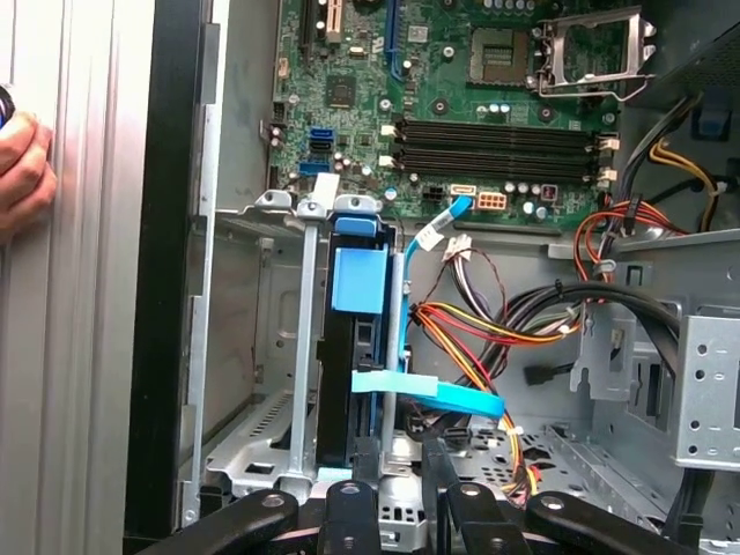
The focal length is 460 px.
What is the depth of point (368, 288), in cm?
18.8
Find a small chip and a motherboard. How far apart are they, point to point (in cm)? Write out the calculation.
Small chip: at (340, 86), depth ≈ 32.4 cm
Motherboard: at (412, 98), depth ≈ 32.3 cm
Difference in the image plane ≈ 5.2 cm
Depth difference = 32.4 - 32.3 = 0.1 cm
Total distance = sqrt(difference in the image plane^2 + depth difference^2) = sqrt(5.2^2 + 0.1^2) = 5.2 cm
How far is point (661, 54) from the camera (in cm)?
28.2
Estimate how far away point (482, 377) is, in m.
0.27
